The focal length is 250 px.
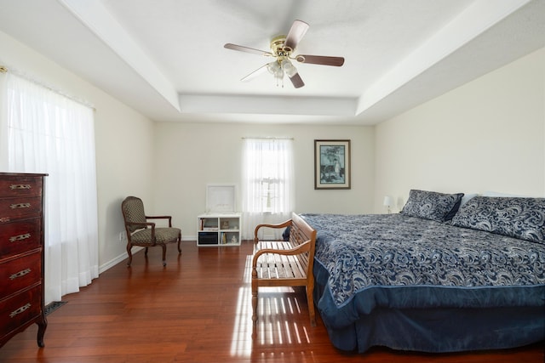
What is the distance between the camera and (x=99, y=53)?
2.32 meters

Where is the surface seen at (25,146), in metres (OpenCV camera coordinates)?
(-2.15, -0.30, 2.17)

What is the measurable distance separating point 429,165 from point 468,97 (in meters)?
1.02

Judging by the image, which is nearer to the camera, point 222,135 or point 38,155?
point 38,155

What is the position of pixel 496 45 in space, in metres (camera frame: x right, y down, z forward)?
(1.97, -1.20, 2.20)

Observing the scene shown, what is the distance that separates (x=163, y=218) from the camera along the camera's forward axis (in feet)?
13.4

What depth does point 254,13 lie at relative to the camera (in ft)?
7.07

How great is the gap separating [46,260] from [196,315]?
1.53 meters

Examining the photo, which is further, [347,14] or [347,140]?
[347,140]

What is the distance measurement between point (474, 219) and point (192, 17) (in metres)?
3.22

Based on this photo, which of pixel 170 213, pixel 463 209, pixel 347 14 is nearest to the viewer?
pixel 347 14

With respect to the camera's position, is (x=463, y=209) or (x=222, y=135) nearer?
(x=463, y=209)

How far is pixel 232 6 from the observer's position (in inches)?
81.7

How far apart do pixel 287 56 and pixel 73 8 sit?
5.56 feet

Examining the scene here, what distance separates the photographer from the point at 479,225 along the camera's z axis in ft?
7.64

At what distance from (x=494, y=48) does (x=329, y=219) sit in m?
2.28

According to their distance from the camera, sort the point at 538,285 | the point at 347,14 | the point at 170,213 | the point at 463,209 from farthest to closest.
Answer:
the point at 170,213 > the point at 463,209 > the point at 347,14 > the point at 538,285

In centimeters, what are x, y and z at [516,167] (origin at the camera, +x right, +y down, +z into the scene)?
(245, -15, 251)

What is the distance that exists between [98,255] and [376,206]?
16.0ft

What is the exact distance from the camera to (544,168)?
227cm

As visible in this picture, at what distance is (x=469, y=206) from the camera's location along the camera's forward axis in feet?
8.44

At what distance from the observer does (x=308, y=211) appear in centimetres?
522

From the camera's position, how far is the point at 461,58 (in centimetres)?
241
